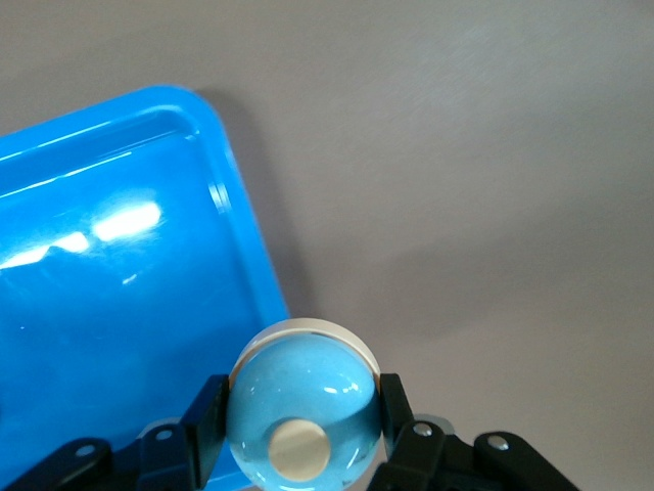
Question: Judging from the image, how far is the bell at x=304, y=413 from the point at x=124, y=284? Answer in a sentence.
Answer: distance from the bell at x=304, y=413 to the point at x=124, y=284 is roughly 20.1cm

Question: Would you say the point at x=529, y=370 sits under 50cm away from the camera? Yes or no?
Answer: yes

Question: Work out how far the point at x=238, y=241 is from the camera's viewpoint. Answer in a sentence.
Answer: Relative to the camera, the point at x=238, y=241 sits at a depth of 24.1cm.

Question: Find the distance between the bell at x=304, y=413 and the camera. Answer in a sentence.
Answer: The estimated depth of the bell at x=304, y=413 from the camera is 12.8cm.

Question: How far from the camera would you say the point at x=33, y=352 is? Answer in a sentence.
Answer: From the look of it, the point at x=33, y=352 is 28.2cm from the camera.

